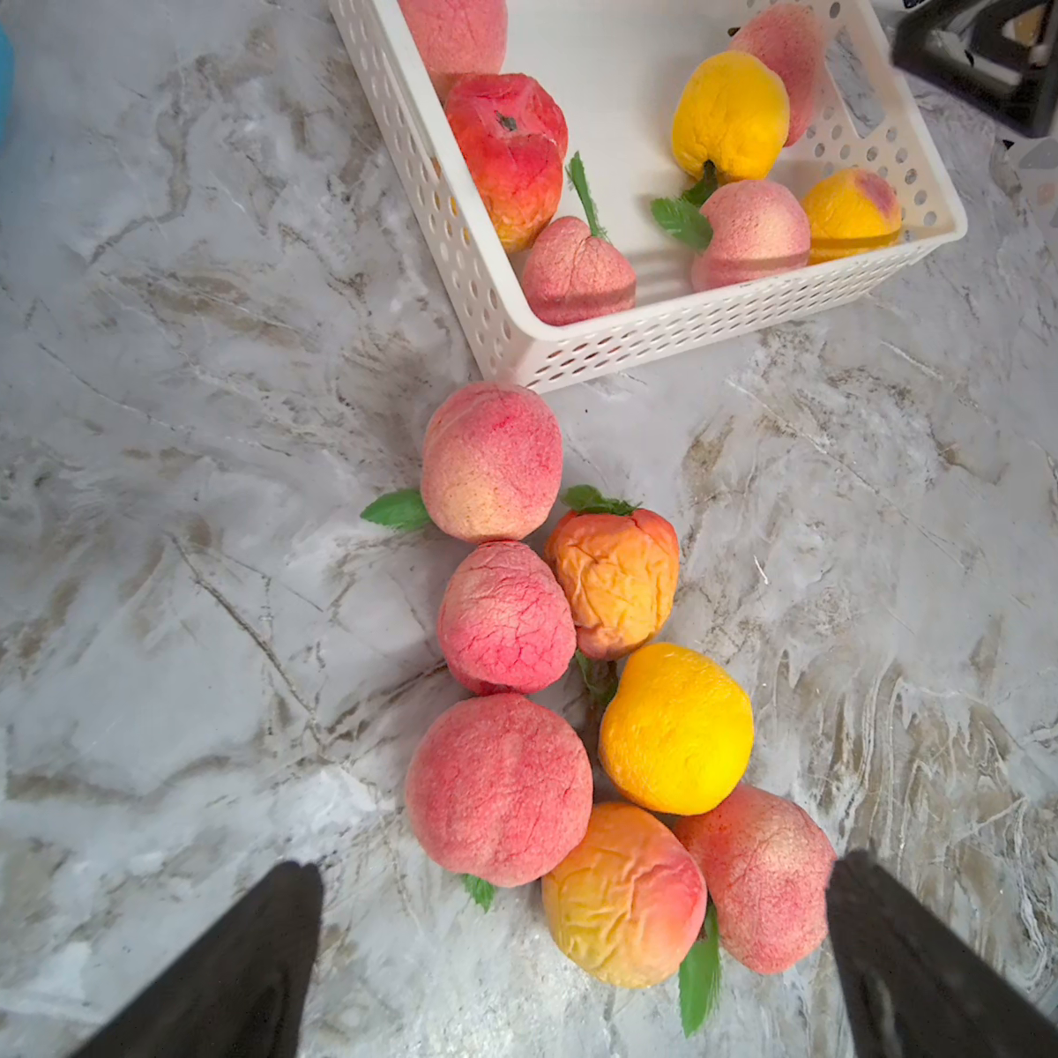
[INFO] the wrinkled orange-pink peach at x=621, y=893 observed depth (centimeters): 23.0
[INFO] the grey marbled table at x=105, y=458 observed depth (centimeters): 24.4
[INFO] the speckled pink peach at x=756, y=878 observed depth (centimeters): 24.5
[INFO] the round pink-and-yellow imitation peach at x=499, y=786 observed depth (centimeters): 21.6
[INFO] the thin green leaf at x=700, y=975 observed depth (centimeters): 25.4
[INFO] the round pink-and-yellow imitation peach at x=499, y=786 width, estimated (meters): 0.069
